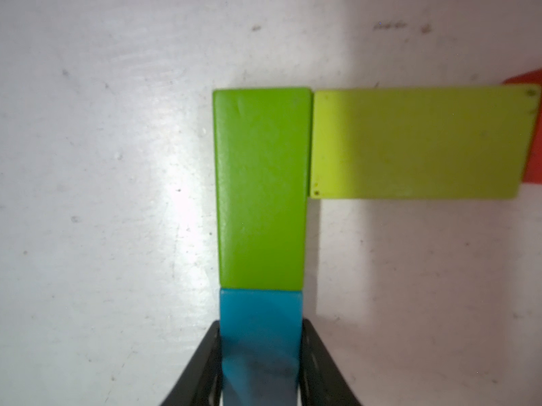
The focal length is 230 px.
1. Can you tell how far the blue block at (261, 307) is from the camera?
0.079 m
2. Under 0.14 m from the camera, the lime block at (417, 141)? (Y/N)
Y
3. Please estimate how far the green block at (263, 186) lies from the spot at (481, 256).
0.088 m
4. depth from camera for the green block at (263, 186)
0.072 m
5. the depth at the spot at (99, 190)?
0.088 m
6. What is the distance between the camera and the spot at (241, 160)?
0.070 m
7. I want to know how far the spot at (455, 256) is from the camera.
0.090 m
